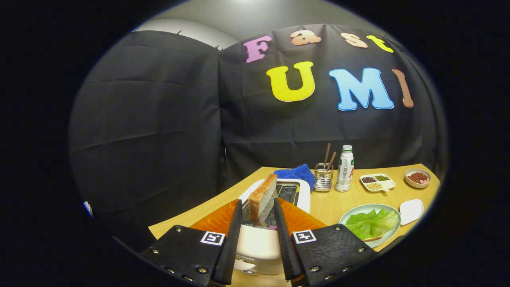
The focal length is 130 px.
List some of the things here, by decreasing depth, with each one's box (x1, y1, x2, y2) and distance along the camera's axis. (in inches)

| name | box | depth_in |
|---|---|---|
| colorful letter | [266, 61, 315, 102] | 27.8 |
| blue cloth | [274, 164, 314, 191] | 20.1 |
| metal wire utensil holder | [314, 163, 333, 191] | 17.7 |
| white bottle | [335, 145, 354, 192] | 14.9 |

